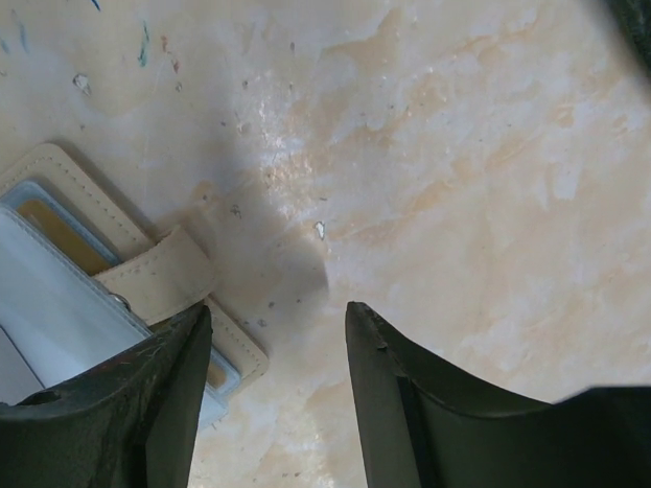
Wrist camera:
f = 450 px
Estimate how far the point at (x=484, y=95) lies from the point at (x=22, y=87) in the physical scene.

about 14.5 cm

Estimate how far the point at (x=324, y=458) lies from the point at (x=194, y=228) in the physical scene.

about 11.7 cm

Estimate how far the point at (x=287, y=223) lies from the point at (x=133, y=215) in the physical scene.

about 4.9 cm

